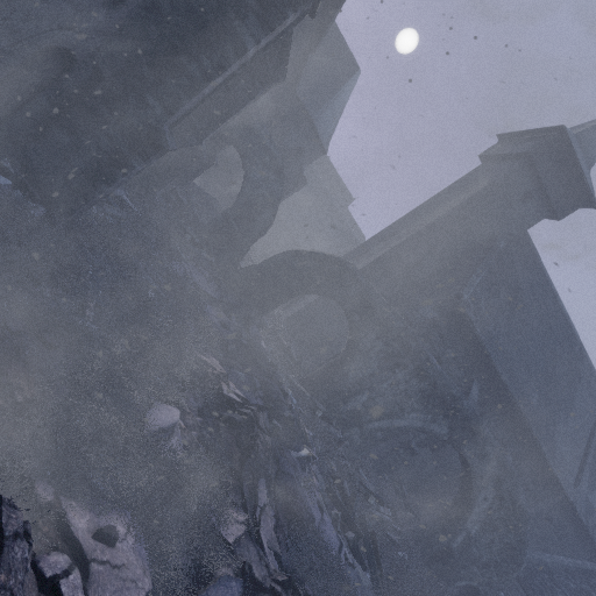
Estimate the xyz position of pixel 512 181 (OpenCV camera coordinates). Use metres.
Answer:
(9.94, -5.50, 17.97)

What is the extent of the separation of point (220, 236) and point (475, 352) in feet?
41.5

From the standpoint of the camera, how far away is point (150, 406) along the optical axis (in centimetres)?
468

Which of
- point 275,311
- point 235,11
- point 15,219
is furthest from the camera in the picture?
point 275,311

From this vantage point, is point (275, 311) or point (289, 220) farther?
point (289, 220)

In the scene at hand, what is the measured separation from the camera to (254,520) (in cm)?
488

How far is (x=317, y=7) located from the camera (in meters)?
5.02

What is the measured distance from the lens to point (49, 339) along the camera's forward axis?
144 inches

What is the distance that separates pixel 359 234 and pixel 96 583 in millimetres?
56856

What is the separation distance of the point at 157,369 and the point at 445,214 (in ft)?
53.8

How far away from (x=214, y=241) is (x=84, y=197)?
716 centimetres

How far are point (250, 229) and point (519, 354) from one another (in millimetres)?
14852

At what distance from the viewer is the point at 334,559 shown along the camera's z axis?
696cm

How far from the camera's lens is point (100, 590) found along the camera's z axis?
2564 mm

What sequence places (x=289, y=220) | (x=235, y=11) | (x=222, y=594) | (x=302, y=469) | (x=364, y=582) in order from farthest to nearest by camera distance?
(x=289, y=220), (x=364, y=582), (x=302, y=469), (x=235, y=11), (x=222, y=594)

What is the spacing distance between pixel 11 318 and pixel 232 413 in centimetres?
358

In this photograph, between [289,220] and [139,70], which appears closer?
[139,70]

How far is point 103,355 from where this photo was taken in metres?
4.41

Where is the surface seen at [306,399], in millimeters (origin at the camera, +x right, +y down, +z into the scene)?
(238, 3289, 12352)

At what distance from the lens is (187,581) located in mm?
3415

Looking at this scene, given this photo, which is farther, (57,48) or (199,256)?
(199,256)

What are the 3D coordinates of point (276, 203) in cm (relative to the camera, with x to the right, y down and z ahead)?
(-75, -319, 1228)

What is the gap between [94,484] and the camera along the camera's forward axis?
3391 mm
